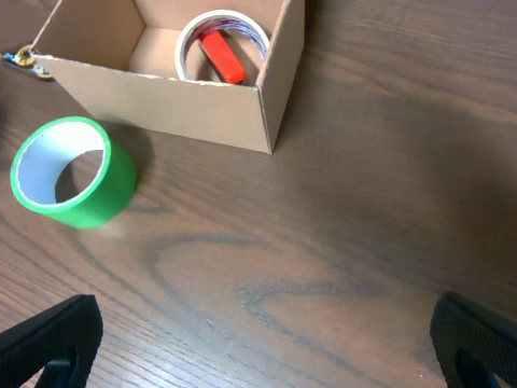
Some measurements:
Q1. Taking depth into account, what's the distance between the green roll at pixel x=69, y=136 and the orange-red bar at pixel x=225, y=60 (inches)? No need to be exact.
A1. 6 inches

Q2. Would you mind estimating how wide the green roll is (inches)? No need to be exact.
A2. 4 inches

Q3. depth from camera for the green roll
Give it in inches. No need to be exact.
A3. 13 inches

